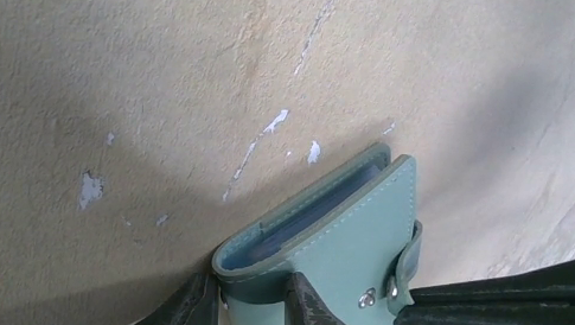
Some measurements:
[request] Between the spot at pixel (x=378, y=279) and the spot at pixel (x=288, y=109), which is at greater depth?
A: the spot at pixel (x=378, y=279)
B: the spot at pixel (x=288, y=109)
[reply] A
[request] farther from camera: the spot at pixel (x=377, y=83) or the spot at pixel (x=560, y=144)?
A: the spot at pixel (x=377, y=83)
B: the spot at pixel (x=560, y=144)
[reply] B
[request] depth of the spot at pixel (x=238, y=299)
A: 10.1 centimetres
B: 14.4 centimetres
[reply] B
